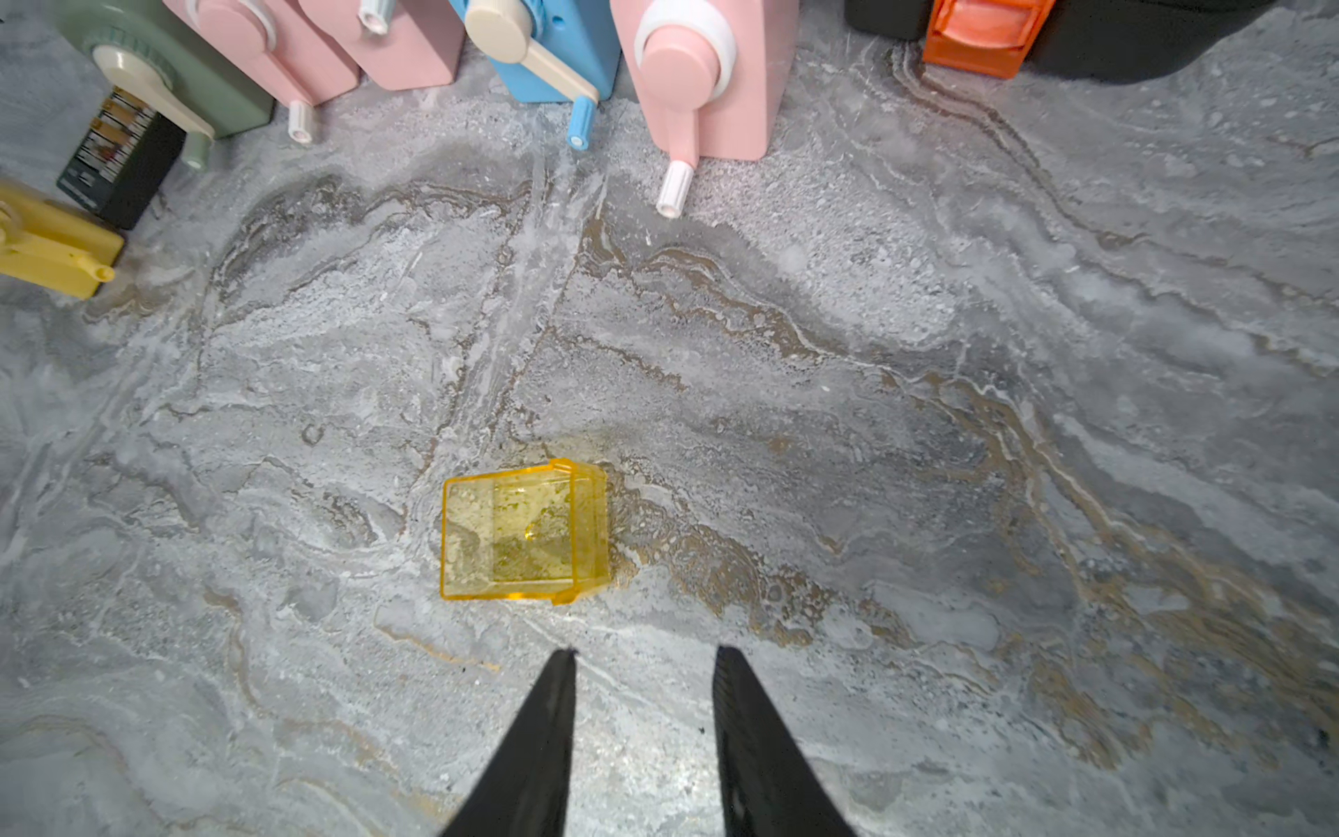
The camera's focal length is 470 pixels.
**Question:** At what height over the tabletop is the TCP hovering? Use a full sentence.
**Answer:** The fingertips are 9.1 centimetres off the tabletop.

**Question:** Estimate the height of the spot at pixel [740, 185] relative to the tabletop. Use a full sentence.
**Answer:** Relative to the tabletop, the height of the spot at pixel [740, 185] is 0.0 centimetres.

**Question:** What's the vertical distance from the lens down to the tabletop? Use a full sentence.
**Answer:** The camera is 19.2 centimetres above the tabletop.

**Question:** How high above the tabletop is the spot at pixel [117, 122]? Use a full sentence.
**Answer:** Measured up from the tabletop, the spot at pixel [117, 122] is at 1.8 centimetres.

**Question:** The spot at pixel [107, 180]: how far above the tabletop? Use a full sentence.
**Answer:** The spot at pixel [107, 180] is 1.9 centimetres above the tabletop.

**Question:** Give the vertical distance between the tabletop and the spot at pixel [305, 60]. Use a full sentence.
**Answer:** Measured up from the tabletop, the spot at pixel [305, 60] is at 2.6 centimetres.

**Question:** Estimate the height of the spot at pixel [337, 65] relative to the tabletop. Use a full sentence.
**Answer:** Measured up from the tabletop, the spot at pixel [337, 65] is at 1.7 centimetres.

